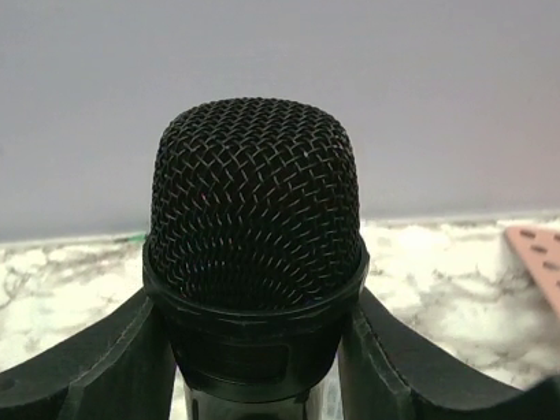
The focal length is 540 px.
What distance separates point 62,249 from point 488,189 (metres)? No need to be exact. Digits only. -> 0.54
Please tell me the depth of point 488,189 as seen from the camera. [metres] No need to be exact. Digits only. -> 0.70
Pick the nearer of point 104,214 and point 75,365. -> point 75,365
What's the depth of point 62,249 in this frame (metres)? No need to be exact. Digits only. -> 0.63
